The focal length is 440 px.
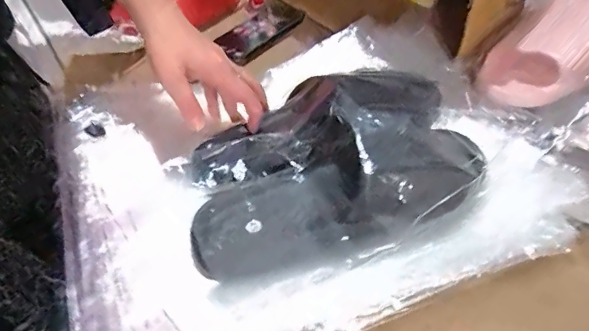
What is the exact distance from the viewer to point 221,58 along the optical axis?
1.513ft

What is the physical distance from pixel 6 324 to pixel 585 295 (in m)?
0.527

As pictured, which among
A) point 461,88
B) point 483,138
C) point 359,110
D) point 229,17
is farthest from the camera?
point 229,17

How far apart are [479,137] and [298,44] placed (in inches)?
14.47

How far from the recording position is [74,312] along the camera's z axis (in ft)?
1.102

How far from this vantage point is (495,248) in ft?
1.165

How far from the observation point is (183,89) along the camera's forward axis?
1.415ft

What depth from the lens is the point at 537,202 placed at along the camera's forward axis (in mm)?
383

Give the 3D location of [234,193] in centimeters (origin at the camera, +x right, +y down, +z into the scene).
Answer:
(-5.5, 2.6, 40.7)

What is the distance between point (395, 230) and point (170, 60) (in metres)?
0.263

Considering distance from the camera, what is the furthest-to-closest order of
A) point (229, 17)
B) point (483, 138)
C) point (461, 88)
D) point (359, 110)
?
1. point (229, 17)
2. point (461, 88)
3. point (483, 138)
4. point (359, 110)

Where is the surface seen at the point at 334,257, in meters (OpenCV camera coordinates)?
(0.030, 0.069, 0.334)

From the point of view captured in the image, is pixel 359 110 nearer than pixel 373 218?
No

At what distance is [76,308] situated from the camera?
338 mm

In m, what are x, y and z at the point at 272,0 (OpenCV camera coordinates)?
(-0.038, -0.278, 0.751)

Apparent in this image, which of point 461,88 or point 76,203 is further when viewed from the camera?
point 461,88

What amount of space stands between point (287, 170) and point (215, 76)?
0.405 ft

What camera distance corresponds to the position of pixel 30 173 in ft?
1.566

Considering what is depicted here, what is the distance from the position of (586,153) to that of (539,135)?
53 mm

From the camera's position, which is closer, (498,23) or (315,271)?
(315,271)

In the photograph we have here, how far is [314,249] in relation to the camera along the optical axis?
0.346 meters

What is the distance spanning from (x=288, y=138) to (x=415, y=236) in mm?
150

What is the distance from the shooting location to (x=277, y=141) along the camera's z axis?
42.7 centimetres
